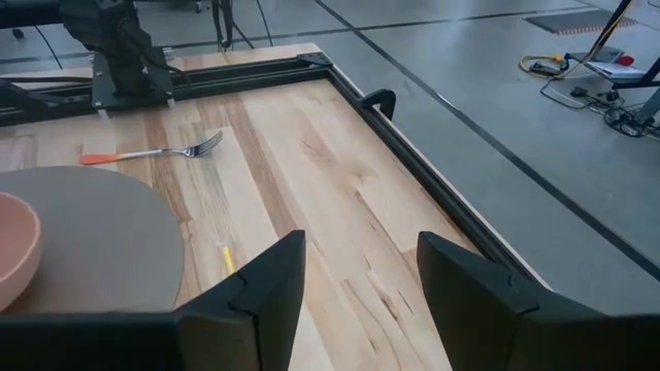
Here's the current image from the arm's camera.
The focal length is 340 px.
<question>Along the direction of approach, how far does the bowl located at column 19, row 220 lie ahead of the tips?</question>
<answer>205 millimetres forward.</answer>
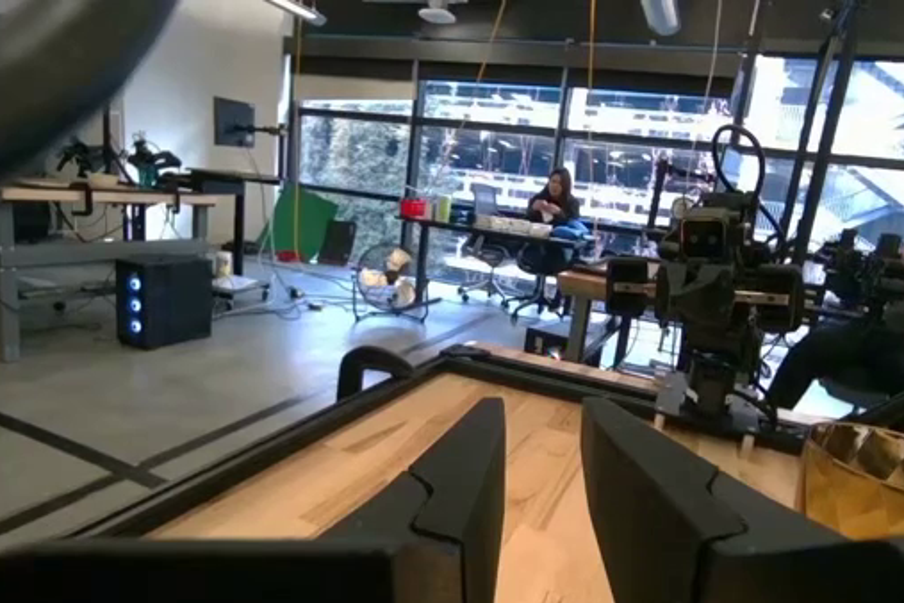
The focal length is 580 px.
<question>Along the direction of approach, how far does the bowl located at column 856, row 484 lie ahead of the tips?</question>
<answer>138 millimetres forward.</answer>
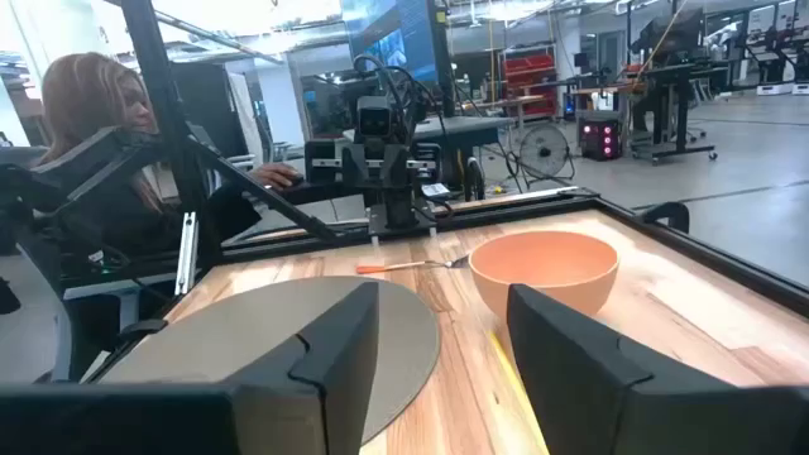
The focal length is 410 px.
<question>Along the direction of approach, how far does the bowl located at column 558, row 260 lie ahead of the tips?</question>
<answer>344 millimetres forward.</answer>
